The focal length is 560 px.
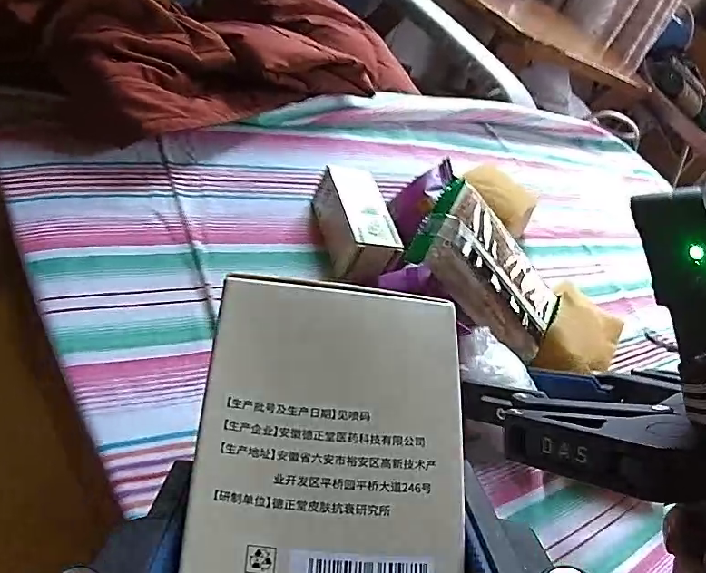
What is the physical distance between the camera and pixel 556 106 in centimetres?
113.1

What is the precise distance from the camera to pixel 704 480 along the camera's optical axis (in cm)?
13.5

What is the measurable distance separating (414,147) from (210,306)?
10.74 inches

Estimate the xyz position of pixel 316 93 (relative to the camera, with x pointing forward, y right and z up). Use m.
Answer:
(0.433, -0.028, 0.156)

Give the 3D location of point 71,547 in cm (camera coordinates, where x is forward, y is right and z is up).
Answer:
(16.9, -10.2, -9.4)

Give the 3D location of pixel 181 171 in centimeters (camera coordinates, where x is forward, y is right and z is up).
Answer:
(33.4, -10.6, 7.3)

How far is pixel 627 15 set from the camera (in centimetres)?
142.6

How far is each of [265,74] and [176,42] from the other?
73mm

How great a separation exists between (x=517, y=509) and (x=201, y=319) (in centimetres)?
18.7

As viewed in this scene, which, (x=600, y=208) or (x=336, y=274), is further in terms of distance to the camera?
(x=600, y=208)

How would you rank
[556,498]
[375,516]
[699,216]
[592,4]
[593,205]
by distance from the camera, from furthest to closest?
[592,4]
[593,205]
[556,498]
[699,216]
[375,516]

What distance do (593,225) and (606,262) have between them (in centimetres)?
5.9

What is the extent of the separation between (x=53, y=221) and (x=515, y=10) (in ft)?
3.773

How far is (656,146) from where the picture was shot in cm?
189.4

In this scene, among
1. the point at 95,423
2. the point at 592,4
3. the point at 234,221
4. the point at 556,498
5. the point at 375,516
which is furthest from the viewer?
the point at 592,4

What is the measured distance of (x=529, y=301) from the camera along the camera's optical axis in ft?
1.039

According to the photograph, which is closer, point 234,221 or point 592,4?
point 234,221

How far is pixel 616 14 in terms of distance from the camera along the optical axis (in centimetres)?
140.9

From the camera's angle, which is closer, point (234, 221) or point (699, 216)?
point (699, 216)

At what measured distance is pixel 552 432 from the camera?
179 millimetres

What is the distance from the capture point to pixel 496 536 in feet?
0.295

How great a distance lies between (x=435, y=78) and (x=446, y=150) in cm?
122.7

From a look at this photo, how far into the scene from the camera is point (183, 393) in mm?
235
